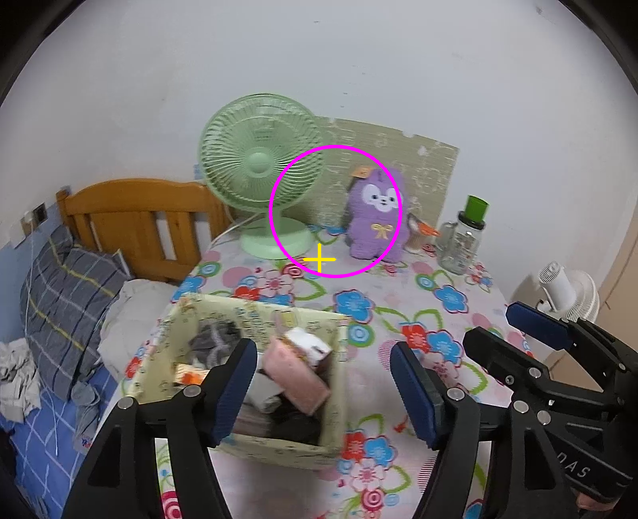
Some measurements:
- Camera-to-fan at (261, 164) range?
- 33.9 cm
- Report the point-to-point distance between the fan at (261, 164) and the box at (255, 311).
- 22.5 cm
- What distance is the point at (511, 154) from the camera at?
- 44.7 cm
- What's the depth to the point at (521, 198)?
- 51.4 cm
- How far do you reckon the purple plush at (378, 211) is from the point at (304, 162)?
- 20.6 cm
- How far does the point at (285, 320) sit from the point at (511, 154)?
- 69.3 cm
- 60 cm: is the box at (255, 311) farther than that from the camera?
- no
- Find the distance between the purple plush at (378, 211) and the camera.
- 49.5 cm
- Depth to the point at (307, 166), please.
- 36.6 cm
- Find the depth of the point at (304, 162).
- 35.8 cm
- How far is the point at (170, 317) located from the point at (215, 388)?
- 19.9 cm
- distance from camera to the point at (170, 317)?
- 22.9 cm
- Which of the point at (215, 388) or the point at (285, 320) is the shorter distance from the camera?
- the point at (215, 388)
